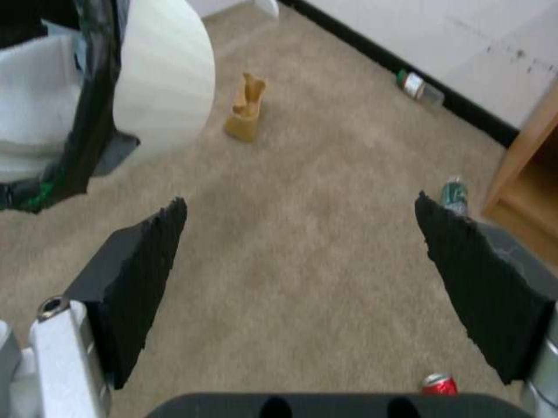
The physical width of the crumpled brown paper bag at <247, 107> comes out to 74 mm.
